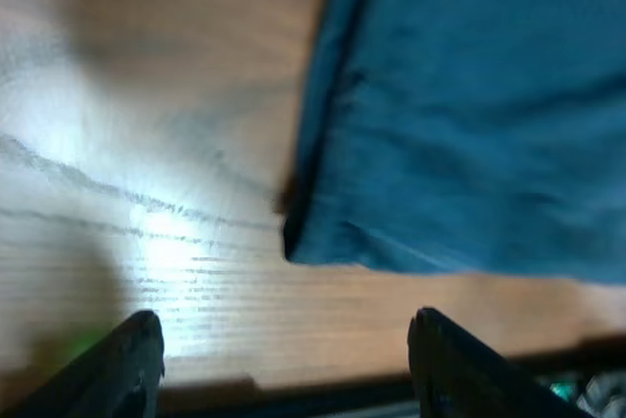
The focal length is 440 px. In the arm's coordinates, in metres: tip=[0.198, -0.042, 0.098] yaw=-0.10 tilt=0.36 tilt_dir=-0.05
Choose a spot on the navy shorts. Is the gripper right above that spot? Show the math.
Navy shorts: at (511, 97)
Spot straight below the gripper: (194, 152)
Offset right in the picture ≈ 0.166 m
Offset up in the picture ≈ 0.014 m
Picture right, in the arm's axes = (cos(yaw), sin(yaw)) = (cos(-0.10), sin(-0.10)) = (0.995, -0.100)
Picture up, in the arm's axes = (-sin(yaw), cos(yaw)) = (0.100, 0.995)
Move = offset right * picture right + offset up * picture up = 0.166 * (0.995, -0.100) + 0.014 * (0.100, 0.995) = (0.167, -0.003) m
Target = tip + move = (0.198, -0.042) + (0.167, -0.003) = (0.365, -0.045) m
Distance to move = sqrt(0.167^2 + (-0.003)^2) = 0.167 m
Lined up (within 0.02 m)? 0.167 >= 0.02, so no
